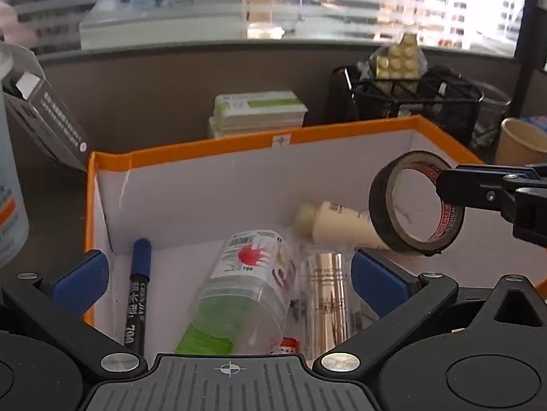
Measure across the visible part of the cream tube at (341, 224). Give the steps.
Real size ≈ 3.0 cm
Edges: (340, 243), (343, 206)
Apparent size = sqrt((343 - 340)^2 + (243 - 206)^2) = 37 px
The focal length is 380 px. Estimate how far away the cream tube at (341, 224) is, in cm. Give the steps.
Distance from the camera = focal length * real size / apparent size = 380 * 3.0 / 37 = 30.8 cm
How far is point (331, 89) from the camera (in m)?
0.407
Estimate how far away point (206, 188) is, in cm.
28.9
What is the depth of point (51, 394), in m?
0.047
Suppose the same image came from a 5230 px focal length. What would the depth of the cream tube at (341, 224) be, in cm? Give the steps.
Distance from the camera = focal length * real size / apparent size = 5230 * 3.0 / 37 = 424.1 cm
